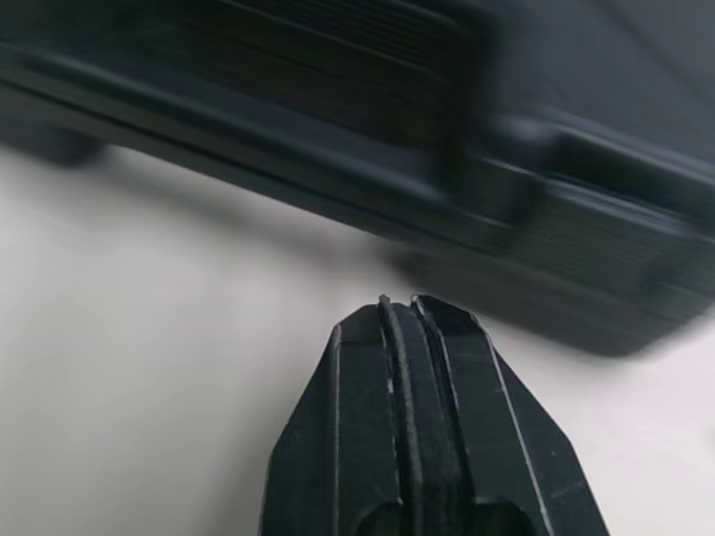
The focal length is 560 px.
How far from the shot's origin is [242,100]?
10.0cm

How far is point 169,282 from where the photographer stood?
121 millimetres

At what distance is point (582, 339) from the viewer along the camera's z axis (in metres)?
0.124

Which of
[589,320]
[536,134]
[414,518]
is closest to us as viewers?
[414,518]

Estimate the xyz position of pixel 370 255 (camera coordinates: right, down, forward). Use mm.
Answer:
(3, -3, 129)

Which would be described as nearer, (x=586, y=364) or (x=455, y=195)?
(x=455, y=195)

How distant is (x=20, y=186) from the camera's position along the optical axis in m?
0.129

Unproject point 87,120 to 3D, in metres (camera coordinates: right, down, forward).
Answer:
(-0.053, -0.029, 0.108)

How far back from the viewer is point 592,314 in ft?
0.370

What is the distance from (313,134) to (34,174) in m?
0.075

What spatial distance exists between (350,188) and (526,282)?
0.129ft

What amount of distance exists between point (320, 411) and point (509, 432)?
2.2cm

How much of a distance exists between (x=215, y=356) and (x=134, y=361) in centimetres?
1.6

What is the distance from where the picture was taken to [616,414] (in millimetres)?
120

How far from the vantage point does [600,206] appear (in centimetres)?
8.9

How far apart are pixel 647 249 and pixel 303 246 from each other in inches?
2.80

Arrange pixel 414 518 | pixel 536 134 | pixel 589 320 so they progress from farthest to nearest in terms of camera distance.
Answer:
1. pixel 589 320
2. pixel 536 134
3. pixel 414 518

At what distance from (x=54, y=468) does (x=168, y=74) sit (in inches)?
2.91

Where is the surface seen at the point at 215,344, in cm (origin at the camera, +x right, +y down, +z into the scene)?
(-2.9, 1.6, 11.5)

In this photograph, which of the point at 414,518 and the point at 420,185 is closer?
the point at 414,518

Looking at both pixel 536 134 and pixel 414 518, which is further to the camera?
pixel 536 134

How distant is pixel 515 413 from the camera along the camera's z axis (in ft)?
0.210

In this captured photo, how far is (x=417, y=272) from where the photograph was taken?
126 mm
